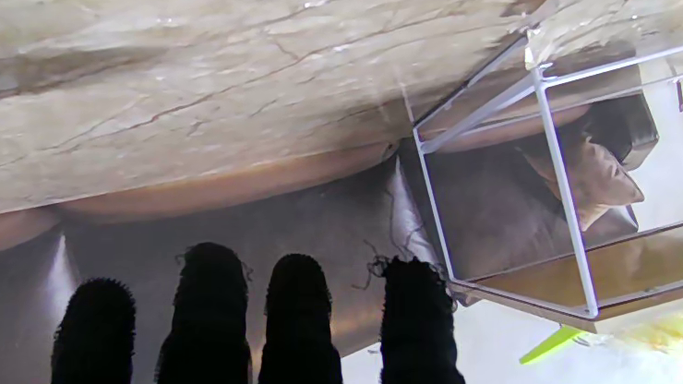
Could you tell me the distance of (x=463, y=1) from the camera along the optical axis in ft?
0.79

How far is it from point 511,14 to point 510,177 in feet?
1.74

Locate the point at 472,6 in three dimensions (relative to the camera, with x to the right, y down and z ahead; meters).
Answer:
(0.059, -0.085, 0.253)

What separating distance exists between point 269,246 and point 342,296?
9.9 cm

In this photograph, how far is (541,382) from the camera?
0.70m

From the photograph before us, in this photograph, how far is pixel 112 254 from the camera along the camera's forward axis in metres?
0.44

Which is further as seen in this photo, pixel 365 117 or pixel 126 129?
pixel 365 117

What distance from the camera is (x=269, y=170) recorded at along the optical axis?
548 millimetres

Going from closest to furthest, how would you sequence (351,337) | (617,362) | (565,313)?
(565,313) → (351,337) → (617,362)

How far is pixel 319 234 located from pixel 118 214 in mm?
215

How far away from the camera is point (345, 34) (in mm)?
235

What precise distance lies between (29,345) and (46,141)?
0.735ft

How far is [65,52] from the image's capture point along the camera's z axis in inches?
6.55

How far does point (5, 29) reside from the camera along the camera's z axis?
0.14 meters

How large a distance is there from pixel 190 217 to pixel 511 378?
1.561ft

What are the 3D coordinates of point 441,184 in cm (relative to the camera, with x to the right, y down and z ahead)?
(12.5, -0.8, 67.7)

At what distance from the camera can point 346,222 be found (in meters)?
0.58

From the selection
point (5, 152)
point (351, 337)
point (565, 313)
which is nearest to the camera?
point (5, 152)

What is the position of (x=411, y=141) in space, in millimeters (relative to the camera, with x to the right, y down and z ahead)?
(80, -59, 635)

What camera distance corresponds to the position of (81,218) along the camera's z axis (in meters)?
0.45

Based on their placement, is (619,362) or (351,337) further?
(619,362)

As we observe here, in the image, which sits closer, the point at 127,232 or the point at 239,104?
the point at 239,104

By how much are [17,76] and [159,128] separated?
0.407 feet
